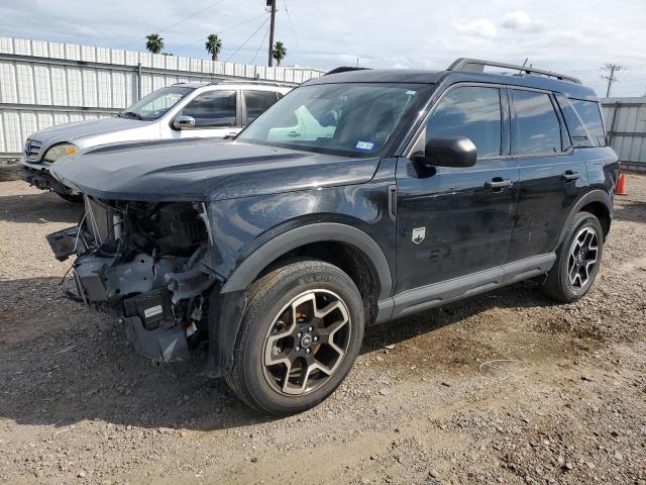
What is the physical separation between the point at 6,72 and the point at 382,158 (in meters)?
11.1

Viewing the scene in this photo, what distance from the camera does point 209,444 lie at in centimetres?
290

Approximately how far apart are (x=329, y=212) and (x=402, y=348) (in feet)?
5.12

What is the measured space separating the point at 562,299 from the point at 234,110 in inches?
226

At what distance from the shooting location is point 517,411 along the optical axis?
3318 millimetres

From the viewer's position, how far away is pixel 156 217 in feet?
10.3

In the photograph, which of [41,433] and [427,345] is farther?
[427,345]

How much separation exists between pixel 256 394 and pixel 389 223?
1261 mm

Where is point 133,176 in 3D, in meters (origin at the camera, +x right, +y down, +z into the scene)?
(-1.00, -0.35, 2.87)

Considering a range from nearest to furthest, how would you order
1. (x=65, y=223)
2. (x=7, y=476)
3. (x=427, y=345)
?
1. (x=7, y=476)
2. (x=427, y=345)
3. (x=65, y=223)

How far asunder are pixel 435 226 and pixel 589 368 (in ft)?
5.34

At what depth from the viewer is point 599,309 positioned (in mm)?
5133

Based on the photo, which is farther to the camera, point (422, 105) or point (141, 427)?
point (422, 105)

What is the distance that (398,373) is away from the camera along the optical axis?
12.3ft

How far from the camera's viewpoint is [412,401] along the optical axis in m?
3.39

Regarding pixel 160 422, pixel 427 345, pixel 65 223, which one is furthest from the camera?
pixel 65 223

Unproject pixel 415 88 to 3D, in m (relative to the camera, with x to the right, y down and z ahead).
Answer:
(0.63, -1.06, 3.73)

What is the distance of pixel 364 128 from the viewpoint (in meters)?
3.64

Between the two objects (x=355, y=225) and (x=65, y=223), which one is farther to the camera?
(x=65, y=223)

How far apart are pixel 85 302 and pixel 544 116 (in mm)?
3802

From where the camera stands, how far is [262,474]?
268 centimetres

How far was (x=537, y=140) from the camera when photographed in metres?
4.44

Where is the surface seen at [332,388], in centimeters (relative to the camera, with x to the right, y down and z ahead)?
(6, 89, 331)
